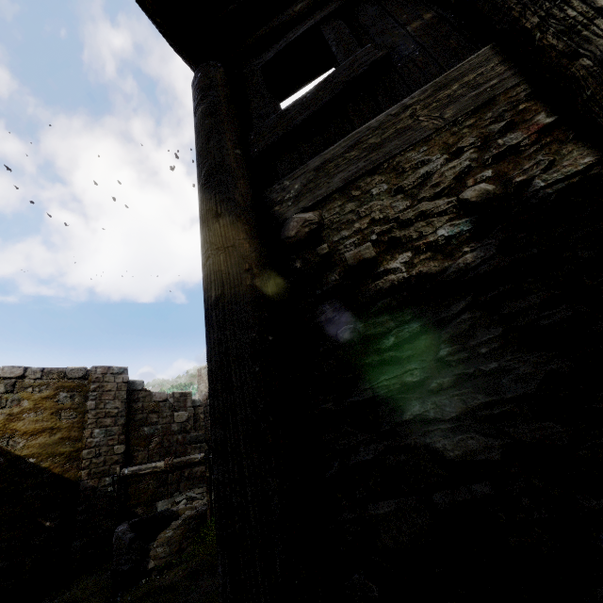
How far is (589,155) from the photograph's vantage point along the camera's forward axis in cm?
160

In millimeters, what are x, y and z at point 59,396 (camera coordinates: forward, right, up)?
(11047, -8855, -3469)

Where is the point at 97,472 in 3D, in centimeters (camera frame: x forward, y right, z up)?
(1066, -721, -604)

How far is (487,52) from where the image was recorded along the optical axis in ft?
6.68

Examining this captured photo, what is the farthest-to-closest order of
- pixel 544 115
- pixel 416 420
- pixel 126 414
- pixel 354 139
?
pixel 126 414 > pixel 354 139 > pixel 544 115 > pixel 416 420

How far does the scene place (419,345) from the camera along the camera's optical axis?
5.57ft

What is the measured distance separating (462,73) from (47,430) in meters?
14.3

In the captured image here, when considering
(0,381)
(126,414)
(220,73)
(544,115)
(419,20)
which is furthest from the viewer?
(126,414)

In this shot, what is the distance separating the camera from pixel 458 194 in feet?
6.11

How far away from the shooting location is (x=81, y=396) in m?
11.5

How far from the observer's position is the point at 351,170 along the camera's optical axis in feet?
7.43

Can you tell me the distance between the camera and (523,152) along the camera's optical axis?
1756 millimetres

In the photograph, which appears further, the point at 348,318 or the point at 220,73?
the point at 220,73

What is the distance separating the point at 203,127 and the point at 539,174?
9.10 feet

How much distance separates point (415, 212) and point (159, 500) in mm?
14485

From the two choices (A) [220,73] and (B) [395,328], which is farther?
(A) [220,73]

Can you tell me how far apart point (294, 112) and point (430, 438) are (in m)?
2.73

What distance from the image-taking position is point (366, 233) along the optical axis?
2088 mm

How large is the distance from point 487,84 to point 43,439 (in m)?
14.3

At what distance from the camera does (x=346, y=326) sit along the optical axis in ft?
6.10

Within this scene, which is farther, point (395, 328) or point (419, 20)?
point (419, 20)

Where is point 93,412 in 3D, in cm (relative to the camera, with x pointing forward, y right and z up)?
(1128, -777, -414)

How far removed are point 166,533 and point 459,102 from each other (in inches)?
332
